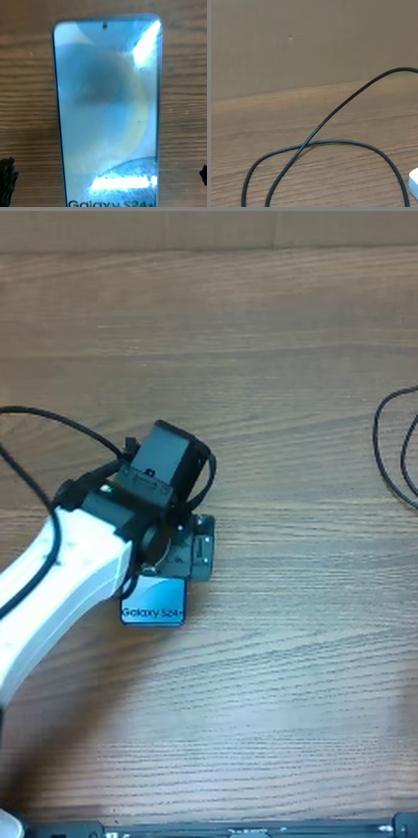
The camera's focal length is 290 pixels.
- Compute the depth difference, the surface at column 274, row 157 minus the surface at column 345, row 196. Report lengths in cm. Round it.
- My estimate is 8 cm.
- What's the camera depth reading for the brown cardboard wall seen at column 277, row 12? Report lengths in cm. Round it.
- Close to 57 cm.
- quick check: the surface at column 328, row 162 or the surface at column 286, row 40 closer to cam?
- The surface at column 328, row 162 is closer.
